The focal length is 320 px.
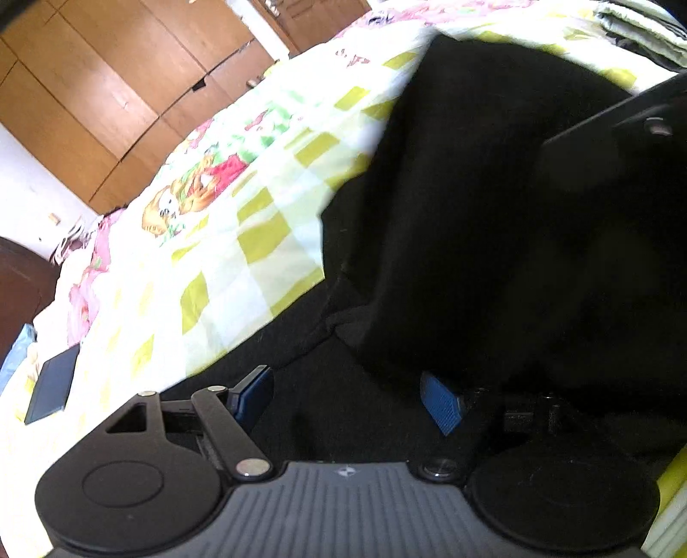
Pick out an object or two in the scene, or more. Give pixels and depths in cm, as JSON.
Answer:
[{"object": "checked bedspread", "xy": [257, 240], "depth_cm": 30.2}]

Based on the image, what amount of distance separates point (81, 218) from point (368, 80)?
2129 millimetres

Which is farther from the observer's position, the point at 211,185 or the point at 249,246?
the point at 211,185

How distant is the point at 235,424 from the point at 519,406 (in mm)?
85

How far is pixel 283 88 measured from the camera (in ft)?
2.392

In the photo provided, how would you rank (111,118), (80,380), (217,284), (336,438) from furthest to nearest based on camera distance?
1. (111,118)
2. (80,380)
3. (217,284)
4. (336,438)

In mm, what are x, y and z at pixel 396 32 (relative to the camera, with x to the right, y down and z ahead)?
(112, -609, 544)

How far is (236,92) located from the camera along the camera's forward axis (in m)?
1.722

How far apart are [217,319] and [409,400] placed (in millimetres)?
200

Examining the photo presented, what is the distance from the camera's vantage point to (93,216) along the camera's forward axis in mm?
1698

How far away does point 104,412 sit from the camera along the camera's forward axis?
31.7 centimetres

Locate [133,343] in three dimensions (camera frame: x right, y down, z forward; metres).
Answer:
(-0.289, 0.062, 0.361)

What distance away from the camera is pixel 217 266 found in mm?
314

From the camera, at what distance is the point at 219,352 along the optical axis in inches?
9.98

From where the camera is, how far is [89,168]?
1519 mm

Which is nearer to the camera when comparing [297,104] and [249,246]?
[249,246]

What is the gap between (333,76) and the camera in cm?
54.2
